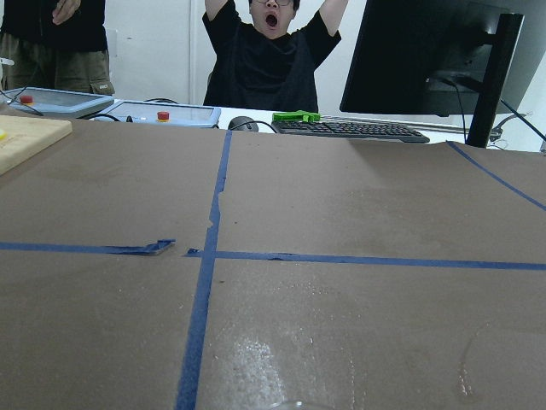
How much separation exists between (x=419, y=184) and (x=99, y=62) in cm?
149.1

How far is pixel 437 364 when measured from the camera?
0.789 feet

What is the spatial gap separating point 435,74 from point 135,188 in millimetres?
626

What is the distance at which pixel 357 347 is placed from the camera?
0.810 feet

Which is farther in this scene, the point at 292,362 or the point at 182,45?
the point at 182,45

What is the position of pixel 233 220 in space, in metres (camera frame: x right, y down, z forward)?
(-0.040, 0.017, 0.385)

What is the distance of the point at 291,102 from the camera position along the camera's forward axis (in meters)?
1.41

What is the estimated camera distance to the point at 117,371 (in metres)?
0.21

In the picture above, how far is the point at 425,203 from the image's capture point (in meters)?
0.47

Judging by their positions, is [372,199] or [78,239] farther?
[372,199]

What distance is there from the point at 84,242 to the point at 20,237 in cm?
5.2

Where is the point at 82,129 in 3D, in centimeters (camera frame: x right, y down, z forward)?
(-29.5, -11.4, 60.8)

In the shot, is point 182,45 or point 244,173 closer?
point 244,173

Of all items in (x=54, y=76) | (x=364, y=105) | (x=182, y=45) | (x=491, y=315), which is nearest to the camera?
(x=491, y=315)

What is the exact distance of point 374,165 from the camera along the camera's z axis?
1.925 ft

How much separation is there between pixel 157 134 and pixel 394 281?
0.45 m

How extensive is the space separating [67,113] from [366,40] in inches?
29.27

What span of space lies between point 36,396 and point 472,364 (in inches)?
9.65

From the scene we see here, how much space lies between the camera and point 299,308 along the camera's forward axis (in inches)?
10.83

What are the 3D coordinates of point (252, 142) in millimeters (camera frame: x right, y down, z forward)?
(-34, -99, 635)

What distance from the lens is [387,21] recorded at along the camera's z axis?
0.68m

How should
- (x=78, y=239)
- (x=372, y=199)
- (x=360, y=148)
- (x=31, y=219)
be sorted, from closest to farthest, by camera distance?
1. (x=78, y=239)
2. (x=31, y=219)
3. (x=372, y=199)
4. (x=360, y=148)

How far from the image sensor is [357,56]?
2.302 ft
